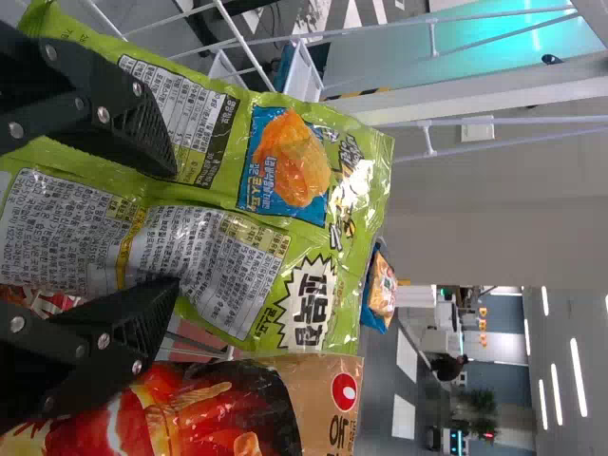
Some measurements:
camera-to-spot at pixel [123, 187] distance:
171 millimeters
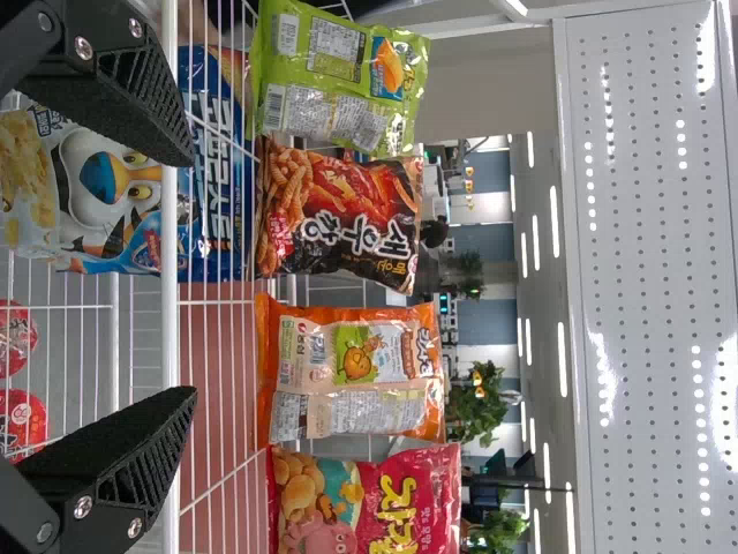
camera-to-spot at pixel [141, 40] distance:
121 millimeters
